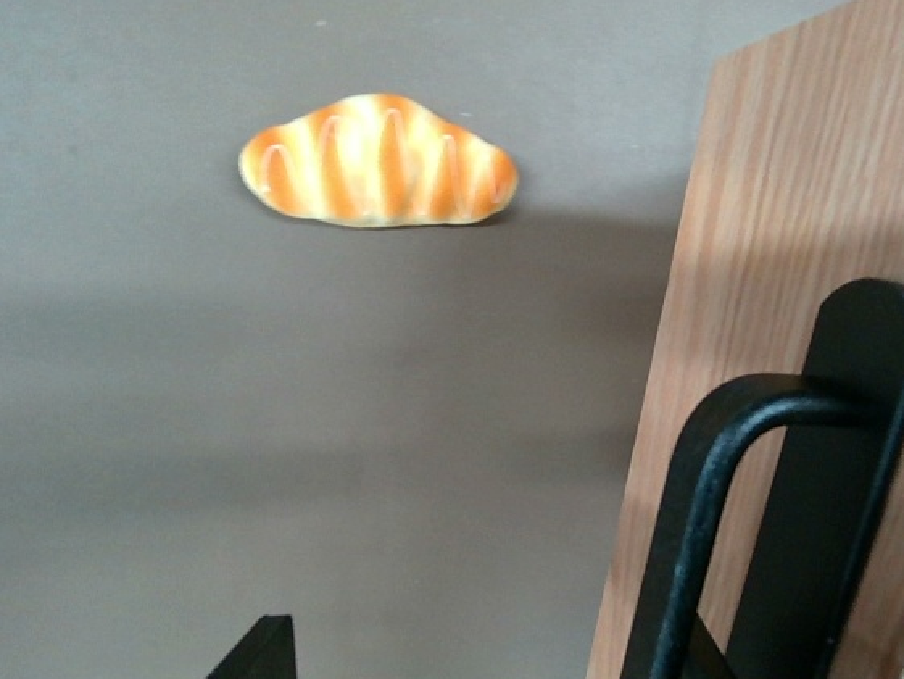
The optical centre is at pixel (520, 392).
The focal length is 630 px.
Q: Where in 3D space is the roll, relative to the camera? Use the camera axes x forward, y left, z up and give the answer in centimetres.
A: 29.6, 6.7, 11.1
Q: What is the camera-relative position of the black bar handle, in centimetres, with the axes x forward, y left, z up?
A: 12.0, -3.7, -2.6
